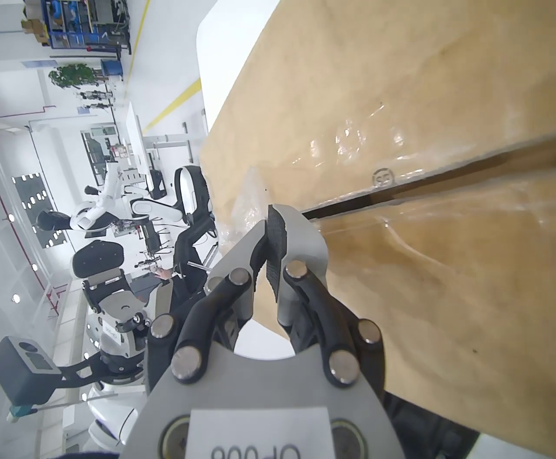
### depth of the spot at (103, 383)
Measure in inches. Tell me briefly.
Roughly 9.4 inches.

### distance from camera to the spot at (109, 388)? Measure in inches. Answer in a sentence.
That's 9.4 inches.

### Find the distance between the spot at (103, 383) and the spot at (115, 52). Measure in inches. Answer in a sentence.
They're about 267.6 inches apart.

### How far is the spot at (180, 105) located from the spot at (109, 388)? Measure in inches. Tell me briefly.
Somewhere around 111.3 inches.

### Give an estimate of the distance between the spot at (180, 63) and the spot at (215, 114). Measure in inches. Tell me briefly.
Straight line: 89.9 inches.

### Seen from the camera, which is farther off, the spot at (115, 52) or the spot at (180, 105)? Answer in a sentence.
I'd go with the spot at (115, 52).

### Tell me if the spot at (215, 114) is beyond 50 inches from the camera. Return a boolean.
false

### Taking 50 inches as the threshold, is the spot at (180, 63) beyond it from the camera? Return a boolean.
true

